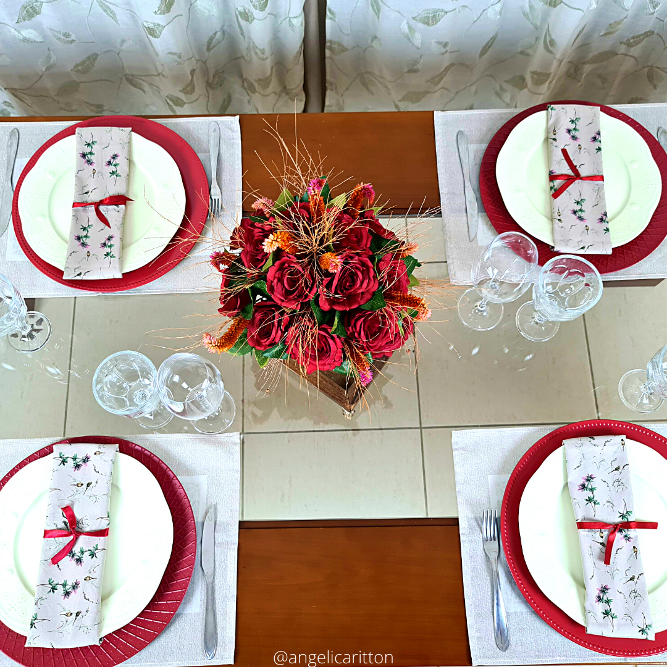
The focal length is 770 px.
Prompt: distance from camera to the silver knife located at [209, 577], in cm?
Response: 112.0 centimeters

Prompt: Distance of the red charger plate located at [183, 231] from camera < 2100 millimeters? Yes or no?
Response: yes

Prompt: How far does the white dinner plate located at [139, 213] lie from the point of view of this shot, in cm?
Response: 126.5 centimeters

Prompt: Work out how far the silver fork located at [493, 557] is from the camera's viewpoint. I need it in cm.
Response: 112.4 centimeters

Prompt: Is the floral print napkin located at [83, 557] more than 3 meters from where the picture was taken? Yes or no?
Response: no

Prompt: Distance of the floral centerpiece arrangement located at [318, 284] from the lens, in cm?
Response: 94.3 centimeters

